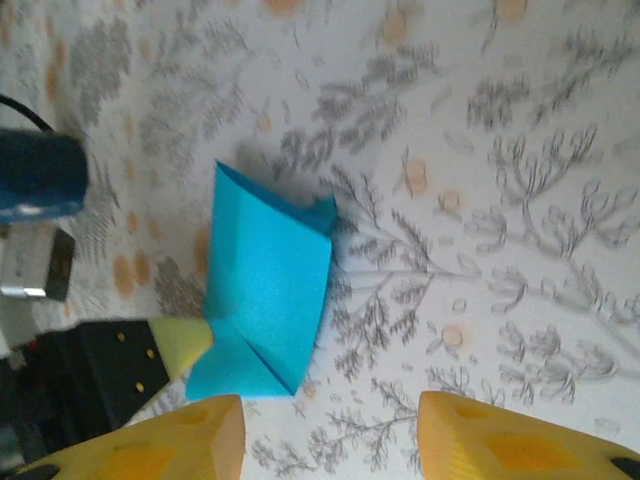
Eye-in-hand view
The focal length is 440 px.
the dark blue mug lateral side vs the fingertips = left
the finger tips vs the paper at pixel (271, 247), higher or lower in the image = lower
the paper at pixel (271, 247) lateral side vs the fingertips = left
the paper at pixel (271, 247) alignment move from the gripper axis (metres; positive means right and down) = [-0.028, 0.023]
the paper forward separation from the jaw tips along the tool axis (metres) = 0.134
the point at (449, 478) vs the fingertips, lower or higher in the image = lower
